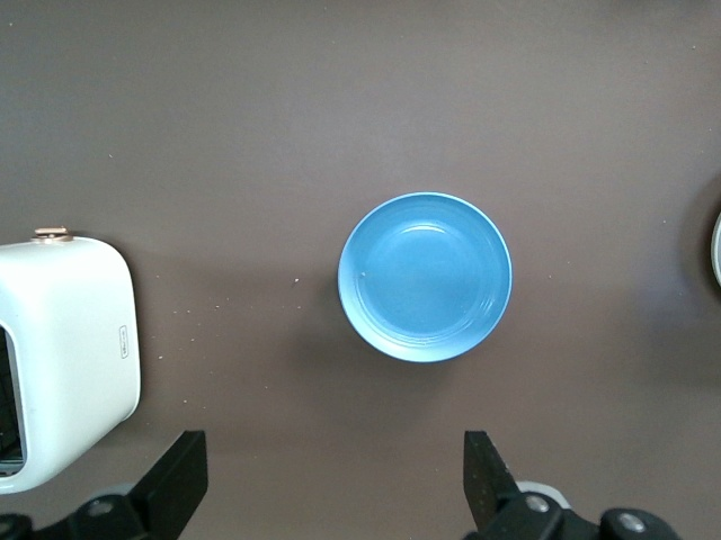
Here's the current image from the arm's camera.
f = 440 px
* **the blue plate physical width:** 19.7 cm
